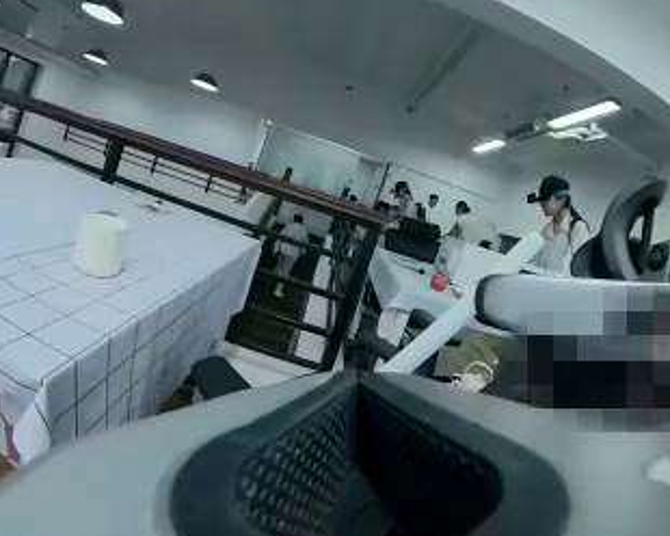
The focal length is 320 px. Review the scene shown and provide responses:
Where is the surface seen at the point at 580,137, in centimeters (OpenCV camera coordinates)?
(306.6, -154.5, 323.2)

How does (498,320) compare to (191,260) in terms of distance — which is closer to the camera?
(498,320)

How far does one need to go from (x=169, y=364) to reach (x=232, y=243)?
503mm

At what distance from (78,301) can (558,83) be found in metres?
4.900

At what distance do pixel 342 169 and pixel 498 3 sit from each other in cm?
458.3

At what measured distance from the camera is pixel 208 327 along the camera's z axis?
2.867ft

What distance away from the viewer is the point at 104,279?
1.646 ft

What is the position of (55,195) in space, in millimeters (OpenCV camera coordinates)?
(-812, -181, 768)

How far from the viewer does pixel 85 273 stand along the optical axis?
0.487 m

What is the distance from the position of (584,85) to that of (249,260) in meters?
4.461

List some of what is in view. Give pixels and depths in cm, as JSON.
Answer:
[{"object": "cup", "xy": [100, 243], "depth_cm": 48.0}]

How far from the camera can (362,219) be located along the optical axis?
1.351 metres

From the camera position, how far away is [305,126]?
5.250 metres

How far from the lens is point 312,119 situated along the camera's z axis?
5.230 meters

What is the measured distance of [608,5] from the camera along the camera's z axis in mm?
1066

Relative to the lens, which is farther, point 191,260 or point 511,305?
point 191,260

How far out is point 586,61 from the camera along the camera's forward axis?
3.933 ft

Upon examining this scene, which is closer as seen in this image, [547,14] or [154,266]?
[154,266]
